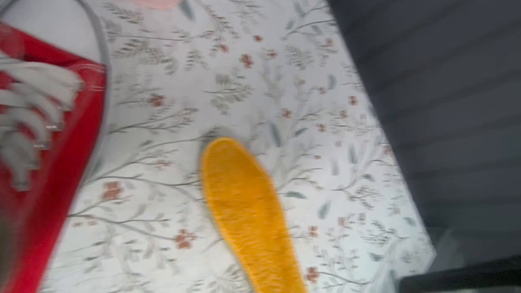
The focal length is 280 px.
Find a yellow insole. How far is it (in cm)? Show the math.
Position in the image: (245, 207)
Endpoints: (240, 261), (290, 238)
Span in the image = sqrt((290 - 240)^2 + (261 - 238)^2) = 55 px
True span: about 5.9 cm
Depth = focal length * true span / span in the image = 280 * 5.9 / 55 = 30.0 cm
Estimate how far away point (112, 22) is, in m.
0.26
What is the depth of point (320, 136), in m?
0.38
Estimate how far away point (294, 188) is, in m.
0.34
